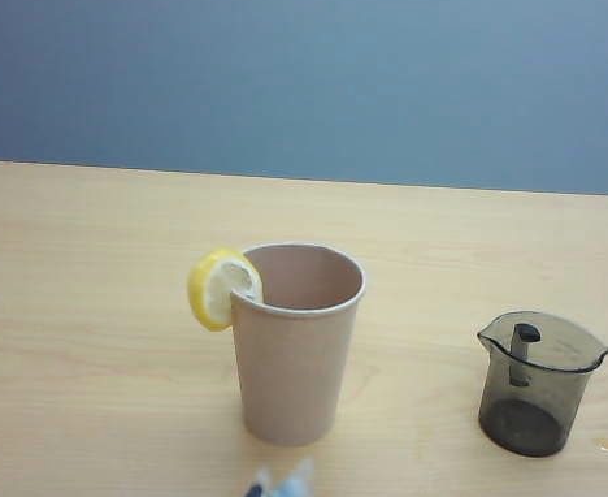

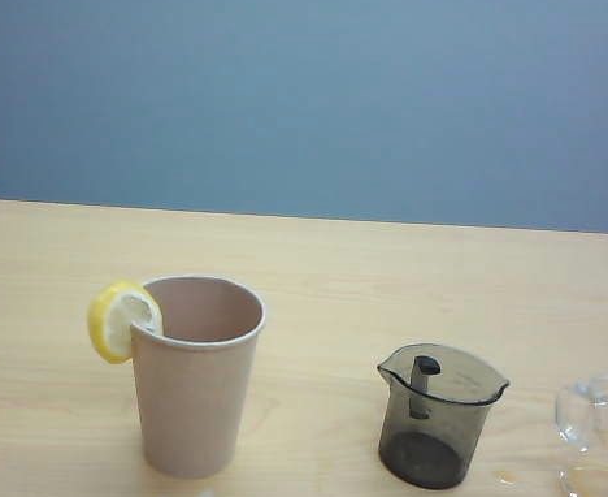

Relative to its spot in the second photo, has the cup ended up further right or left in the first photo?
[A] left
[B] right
B
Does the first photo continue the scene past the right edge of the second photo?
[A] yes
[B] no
B
